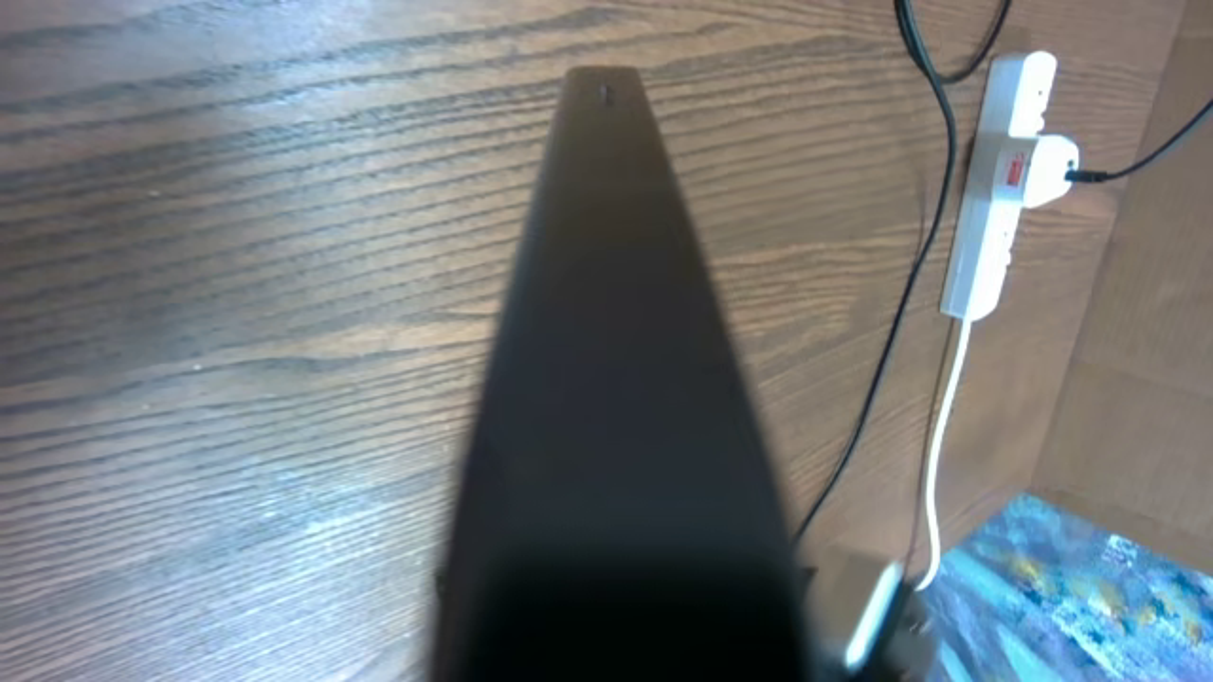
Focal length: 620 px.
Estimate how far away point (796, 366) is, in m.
0.428
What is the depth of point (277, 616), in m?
0.256
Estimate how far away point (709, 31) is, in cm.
29.4
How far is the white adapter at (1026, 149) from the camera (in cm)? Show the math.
Actual span: about 20.2 cm
Endpoints: (992, 310), (1047, 54)
Apparent span = sqrt((1047 - 992)^2 + (310 - 54)^2) = 262 px
Distance = focal length * actual span / apparent span = 620 * 20.2 / 262 = 47.8 cm
